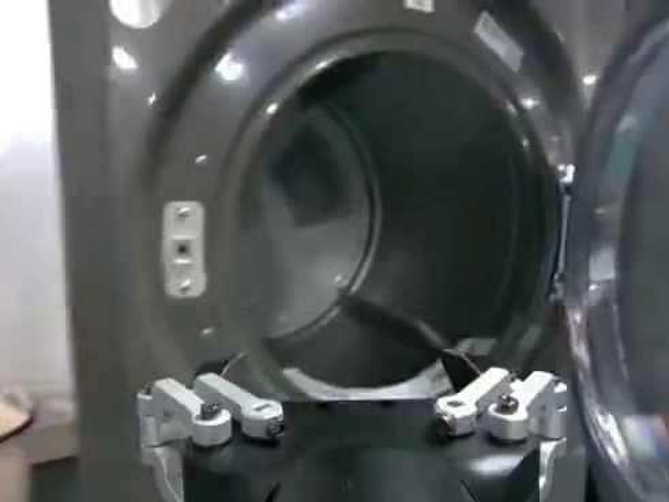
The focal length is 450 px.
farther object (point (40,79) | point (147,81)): point (40,79)
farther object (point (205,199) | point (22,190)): point (22,190)
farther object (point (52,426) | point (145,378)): point (52,426)
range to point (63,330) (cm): 111
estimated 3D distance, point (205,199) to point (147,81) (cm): 10
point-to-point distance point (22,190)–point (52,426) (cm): 57
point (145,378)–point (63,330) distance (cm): 91
